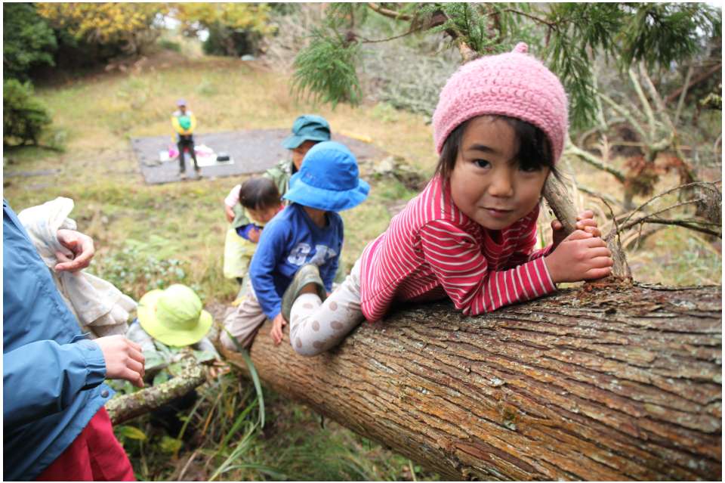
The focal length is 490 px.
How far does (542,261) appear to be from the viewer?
1337mm

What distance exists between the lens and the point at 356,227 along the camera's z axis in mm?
5652

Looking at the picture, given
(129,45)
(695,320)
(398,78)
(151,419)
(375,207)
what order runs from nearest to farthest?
(695,320)
(151,419)
(375,207)
(398,78)
(129,45)

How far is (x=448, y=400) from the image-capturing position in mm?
1372

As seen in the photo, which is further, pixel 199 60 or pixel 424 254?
pixel 199 60

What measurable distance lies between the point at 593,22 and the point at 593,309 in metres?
1.53

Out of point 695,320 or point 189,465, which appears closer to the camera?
point 695,320

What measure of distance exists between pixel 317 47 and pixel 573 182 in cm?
186

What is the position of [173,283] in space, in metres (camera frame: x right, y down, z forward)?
(-1.52, 0.33, 3.94)

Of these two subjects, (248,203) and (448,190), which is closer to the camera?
(448,190)

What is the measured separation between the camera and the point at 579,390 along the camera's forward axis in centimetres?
108

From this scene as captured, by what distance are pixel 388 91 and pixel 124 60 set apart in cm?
1006

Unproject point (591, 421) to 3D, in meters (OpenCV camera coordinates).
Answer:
(0.49, 0.38, 1.04)

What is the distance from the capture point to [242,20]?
49.1 feet

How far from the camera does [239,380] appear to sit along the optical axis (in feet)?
9.37

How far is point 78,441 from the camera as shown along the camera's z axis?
158 cm

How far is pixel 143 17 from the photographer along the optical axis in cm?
1420

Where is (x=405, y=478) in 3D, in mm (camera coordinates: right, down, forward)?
(223, 1239, 2566)

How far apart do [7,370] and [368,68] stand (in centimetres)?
1097

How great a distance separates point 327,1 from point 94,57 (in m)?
16.7

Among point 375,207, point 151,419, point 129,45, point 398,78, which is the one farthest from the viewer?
point 129,45

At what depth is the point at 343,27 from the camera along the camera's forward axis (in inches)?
119

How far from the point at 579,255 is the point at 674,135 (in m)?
4.30
